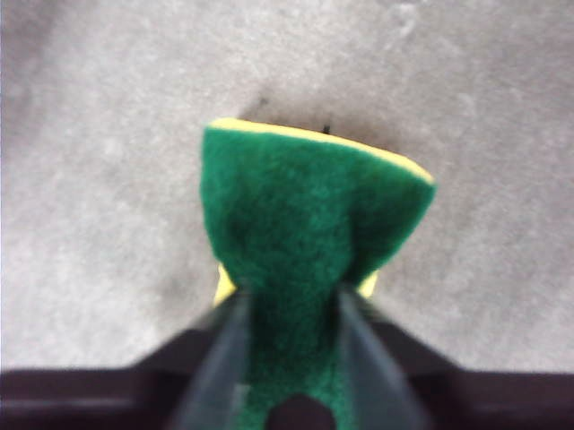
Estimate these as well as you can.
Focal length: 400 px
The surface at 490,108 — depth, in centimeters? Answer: 14.1 centimeters.
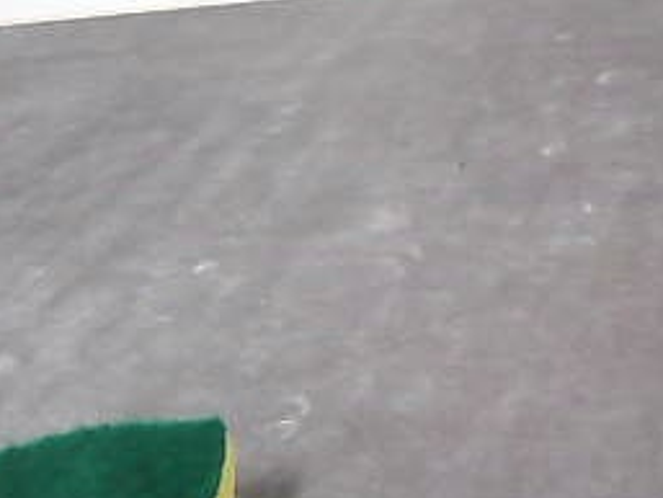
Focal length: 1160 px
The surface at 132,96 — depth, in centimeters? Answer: 70.2 centimeters.
